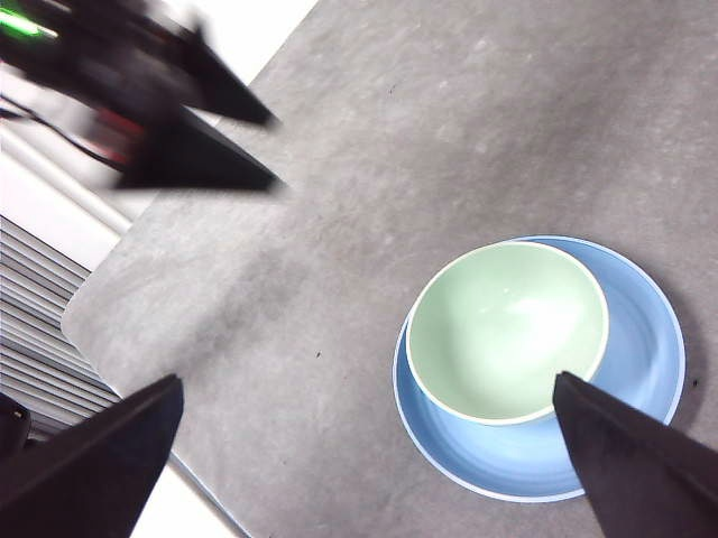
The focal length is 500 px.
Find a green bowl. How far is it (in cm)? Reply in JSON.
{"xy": [512, 314], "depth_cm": 39.7}
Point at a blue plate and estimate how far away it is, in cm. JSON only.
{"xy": [519, 462], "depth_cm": 33.8}
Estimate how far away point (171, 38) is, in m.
0.273
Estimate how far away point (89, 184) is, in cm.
133.2
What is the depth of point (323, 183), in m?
0.620
